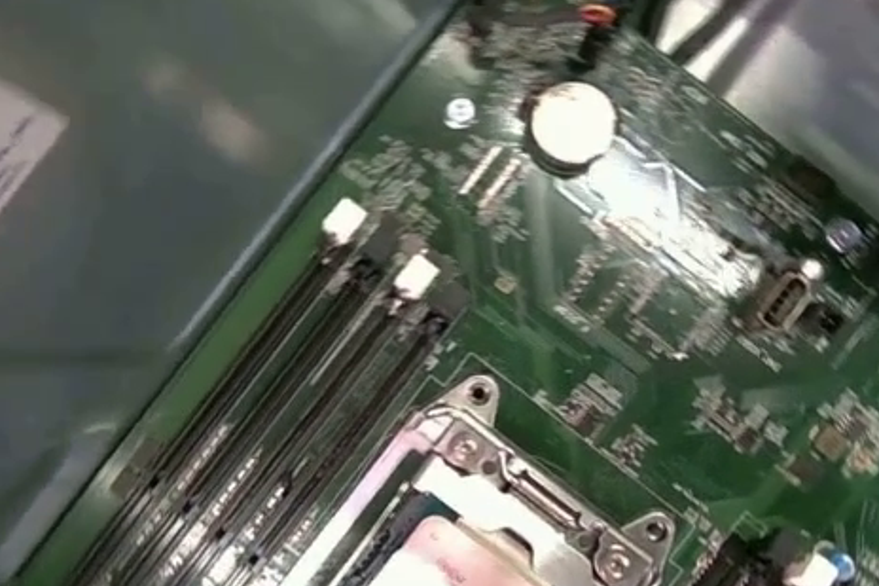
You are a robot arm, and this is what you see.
Prompt: How wide do my fingers need to spread to hold the round coin battery located at (573, 122)?
Response: The breadth of the round coin battery located at (573, 122) is about 21 mm.

Prompt: Along the viewing direction, how far away is the cpu located at (406, 585)?
Response: The camera sees the cpu located at (406, 585) at a depth of 180 mm.

Prompt: The round coin battery located at (573, 122) — depth?
Response: Seen from the camera, the round coin battery located at (573, 122) lies at a depth of 183 mm.

